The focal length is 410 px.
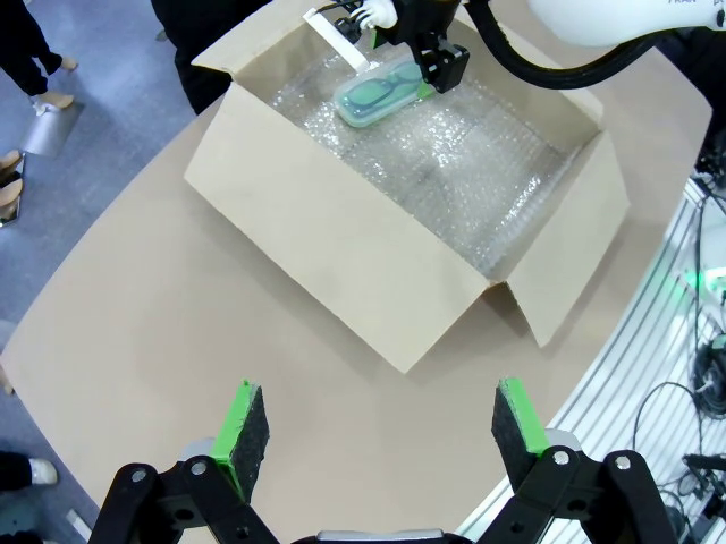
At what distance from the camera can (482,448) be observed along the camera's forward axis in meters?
0.434

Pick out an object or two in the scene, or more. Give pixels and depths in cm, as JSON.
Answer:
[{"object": "box", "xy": [339, 243], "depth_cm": 40.3}]

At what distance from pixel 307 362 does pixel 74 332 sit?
31.2cm

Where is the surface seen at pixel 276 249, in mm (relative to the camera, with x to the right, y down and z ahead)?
(-91, -30, 428)

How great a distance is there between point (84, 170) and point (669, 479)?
2132 mm

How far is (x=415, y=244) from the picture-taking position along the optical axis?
379 millimetres

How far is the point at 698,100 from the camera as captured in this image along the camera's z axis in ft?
1.851

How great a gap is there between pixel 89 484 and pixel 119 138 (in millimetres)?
1508

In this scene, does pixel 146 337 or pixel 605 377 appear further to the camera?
pixel 605 377

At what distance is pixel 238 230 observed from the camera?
47.1 centimetres

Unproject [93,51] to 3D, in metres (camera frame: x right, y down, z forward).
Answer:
(-1.377, -1.161, 1.549)

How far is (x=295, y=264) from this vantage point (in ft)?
1.391

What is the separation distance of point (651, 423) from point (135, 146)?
73.47 inches

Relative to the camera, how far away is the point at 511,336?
1.513 ft

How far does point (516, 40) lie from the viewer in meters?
0.475

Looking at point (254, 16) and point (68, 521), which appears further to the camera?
point (68, 521)

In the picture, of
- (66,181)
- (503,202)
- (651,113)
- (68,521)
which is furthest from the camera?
(66,181)

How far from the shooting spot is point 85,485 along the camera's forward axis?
1.300 ft
